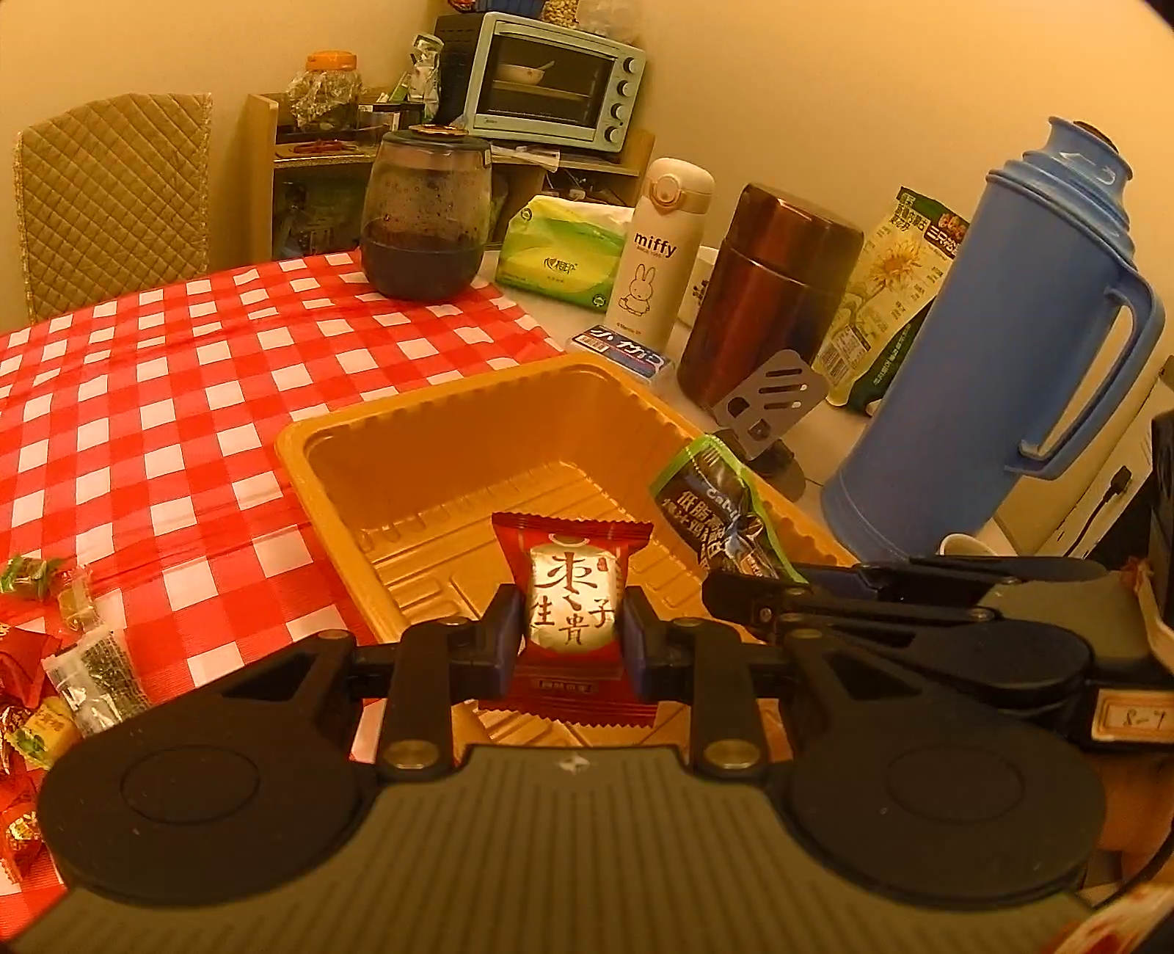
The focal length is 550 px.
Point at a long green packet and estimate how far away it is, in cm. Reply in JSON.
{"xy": [706, 494], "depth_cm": 21.5}
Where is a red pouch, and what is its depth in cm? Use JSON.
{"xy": [569, 568], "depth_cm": 14.9}
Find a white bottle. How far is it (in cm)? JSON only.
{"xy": [666, 227], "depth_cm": 44.0}
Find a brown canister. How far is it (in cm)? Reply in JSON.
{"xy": [784, 263], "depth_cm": 38.3}
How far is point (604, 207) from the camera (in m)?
0.565
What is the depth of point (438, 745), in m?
0.062
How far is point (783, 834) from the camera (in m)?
0.045
